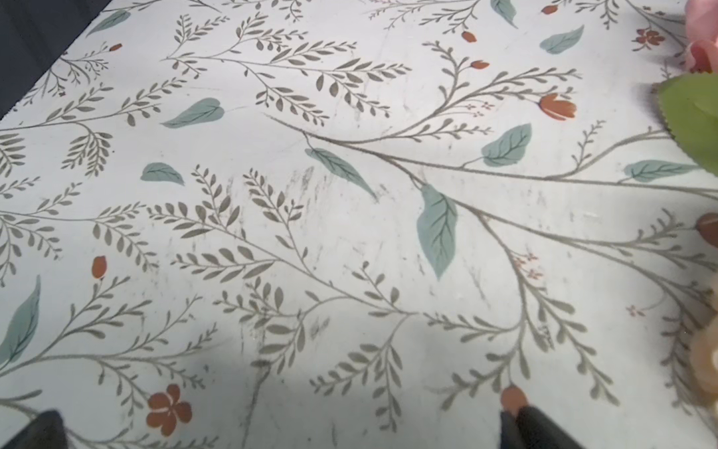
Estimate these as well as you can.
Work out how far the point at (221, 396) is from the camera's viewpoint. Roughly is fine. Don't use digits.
fifteen centimetres

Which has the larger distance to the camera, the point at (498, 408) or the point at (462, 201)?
the point at (462, 201)

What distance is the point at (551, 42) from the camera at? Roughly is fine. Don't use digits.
twenty-five centimetres

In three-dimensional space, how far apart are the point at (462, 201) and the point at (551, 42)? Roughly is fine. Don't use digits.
eleven centimetres

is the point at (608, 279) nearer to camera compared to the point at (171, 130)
yep

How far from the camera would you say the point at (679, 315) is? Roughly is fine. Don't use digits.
seventeen centimetres

